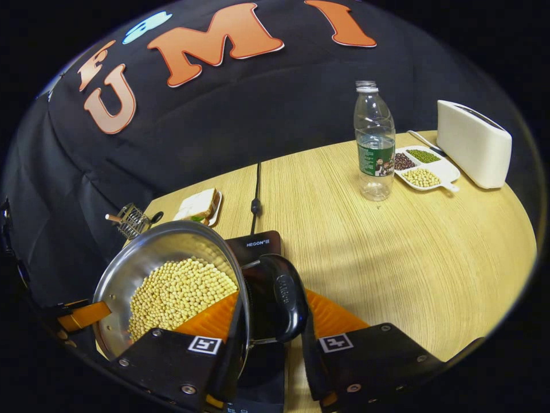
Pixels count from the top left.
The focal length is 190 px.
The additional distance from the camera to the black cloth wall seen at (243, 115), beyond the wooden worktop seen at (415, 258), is 27.3 centimetres.
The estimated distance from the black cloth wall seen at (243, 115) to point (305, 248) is 43.4 centimetres.
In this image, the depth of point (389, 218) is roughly 25.0 centimetres.
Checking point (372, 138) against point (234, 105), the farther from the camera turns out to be point (234, 105).
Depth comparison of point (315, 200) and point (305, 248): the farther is point (315, 200).
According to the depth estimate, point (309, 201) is 33.8 centimetres from the camera.
